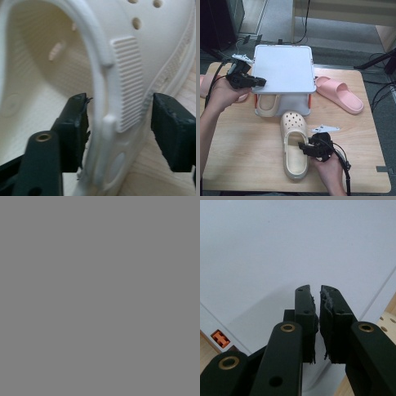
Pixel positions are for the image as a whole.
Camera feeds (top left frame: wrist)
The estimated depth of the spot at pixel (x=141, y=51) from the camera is 7.6cm.
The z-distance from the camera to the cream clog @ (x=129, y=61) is 6.9cm.
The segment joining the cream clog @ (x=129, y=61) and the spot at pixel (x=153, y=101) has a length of 2.8cm.
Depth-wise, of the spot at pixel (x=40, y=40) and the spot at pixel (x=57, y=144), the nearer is the spot at pixel (x=57, y=144).
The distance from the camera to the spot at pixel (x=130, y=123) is 8.0cm.
